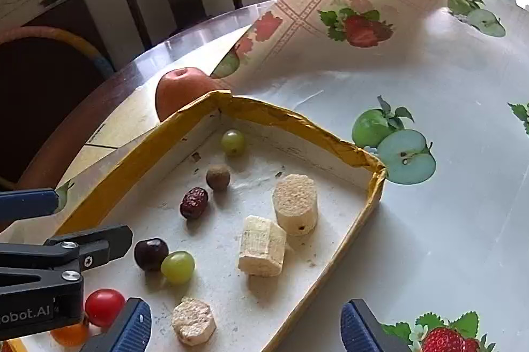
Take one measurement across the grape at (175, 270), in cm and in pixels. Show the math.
Actual span: about 2.6 cm
Edges: (167, 279), (191, 255)
Span in the image = sqrt((191 - 167)^2 + (279 - 255)^2) = 34 px
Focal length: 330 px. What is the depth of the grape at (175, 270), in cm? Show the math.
Distance from the camera = focal length * actual span / span in the image = 330 * 2.6 / 34 = 25.2 cm
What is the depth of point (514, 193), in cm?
22.0
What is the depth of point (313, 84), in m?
0.34
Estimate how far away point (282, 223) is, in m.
0.25
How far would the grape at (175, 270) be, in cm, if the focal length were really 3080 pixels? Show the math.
Distance from the camera = focal length * actual span / span in the image = 3080 * 2.6 / 34 = 235.5 cm
